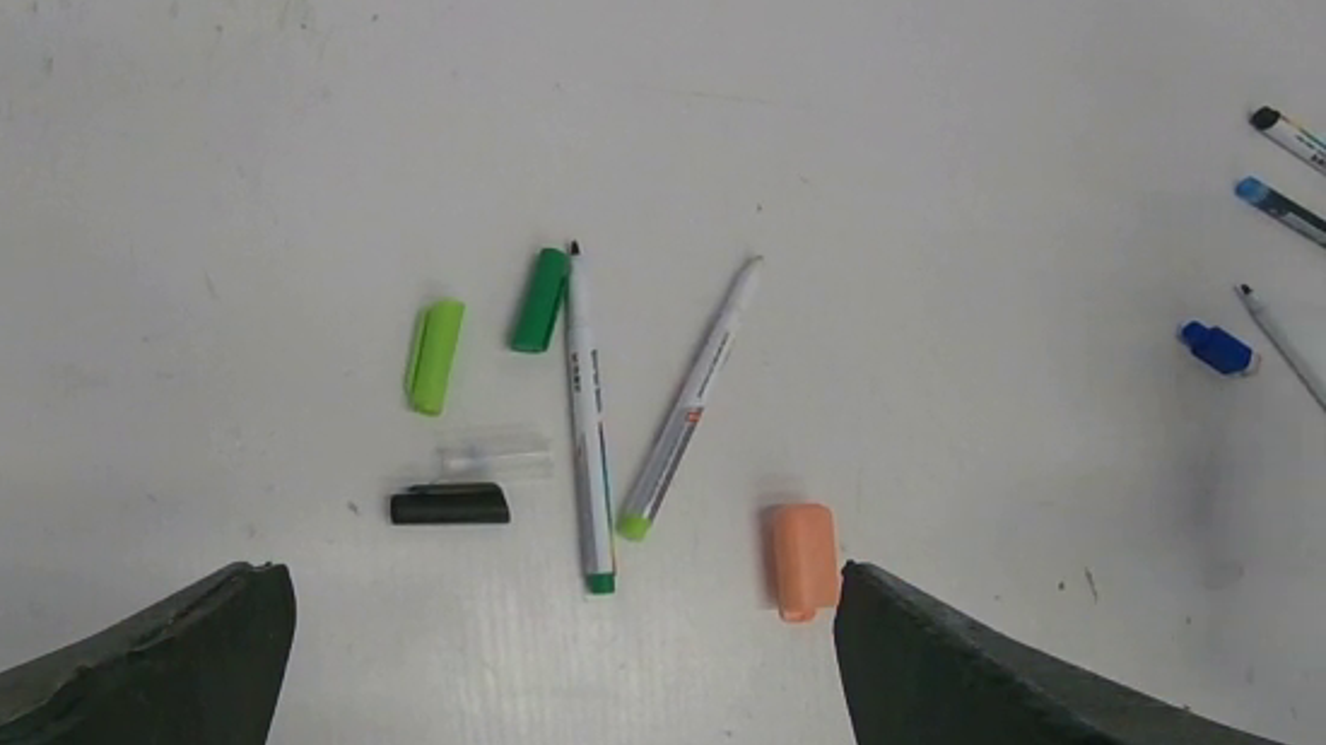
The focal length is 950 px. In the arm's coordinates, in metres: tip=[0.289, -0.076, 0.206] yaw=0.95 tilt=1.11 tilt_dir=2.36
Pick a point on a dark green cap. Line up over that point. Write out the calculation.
Dark green cap: pixel (550, 268)
Where the gripper would land: (394, 628)
Gap right in the picture ≈ 0.051 m
Gap up in the picture ≈ 0.133 m
Picture right, in the arm's axes = (cos(yaw), sin(yaw)) = (cos(0.95), sin(0.95)) = (0.582, 0.813)
Picture up, in the arm's axes = (-sin(yaw), cos(yaw)) = (-0.813, 0.582)
Move = gap right · picture right + gap up · picture up = 0.051 · (0.582, 0.813) + 0.133 · (-0.813, 0.582) = (-0.078, 0.119) m
Goal = tip + move = (0.289, -0.076) + (-0.078, 0.119) = (0.211, 0.043) m
Length of the move = √((-0.078)² + 0.119²) = 0.142 m
Already lined up (within 0.02 m)? 0.142 ≥ 0.02, so no
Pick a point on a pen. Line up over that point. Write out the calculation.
Pen: pixel (642, 502)
Where the gripper would land: (394, 628)
Gap right in the picture ≈ 0.089 m
Gap up in the picture ≈ 0.048 m
Picture right, in the arm's axes = (cos(yaw), sin(yaw)) = (cos(0.95), sin(0.95)) = (0.582, 0.813)
Picture up, in the arm's axes = (-sin(yaw), cos(yaw)) = (-0.813, 0.582)
Move = gap right · picture right + gap up · picture up = 0.089 · (0.582, 0.813) + 0.048 · (-0.813, 0.582) = (0.013, 0.100) m
Goal = tip + move = (0.289, -0.076) + (0.013, 0.100) = (0.302, 0.024) m
Length of the move = √(0.013² + 0.100²) = 0.101 m
Already lined up (within 0.02 m)? 0.101 ≥ 0.02, so no
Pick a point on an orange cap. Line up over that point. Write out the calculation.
Orange cap: pixel (804, 526)
Where the gripper would land: (394, 628)
Gap right in the picture ≈ 0.150 m
Gap up in the picture ≈ 0.040 m
Picture right, in the arm's axes = (cos(yaw), sin(yaw)) = (cos(0.95), sin(0.95)) = (0.582, 0.813)
Picture up, in the arm's axes = (-sin(yaw), cos(yaw)) = (-0.813, 0.582)
Move = gap right · picture right + gap up · picture up = 0.150 · (0.582, 0.813) + 0.040 · (-0.813, 0.582) = (0.055, 0.145) m
Goal = tip + move = (0.289, -0.076) + (0.055, 0.145) = (0.344, 0.069) m
Length of the move = √(0.055² + 0.145²) = 0.155 m
Already lined up (within 0.02 m)? 0.155 ≥ 0.02, so no
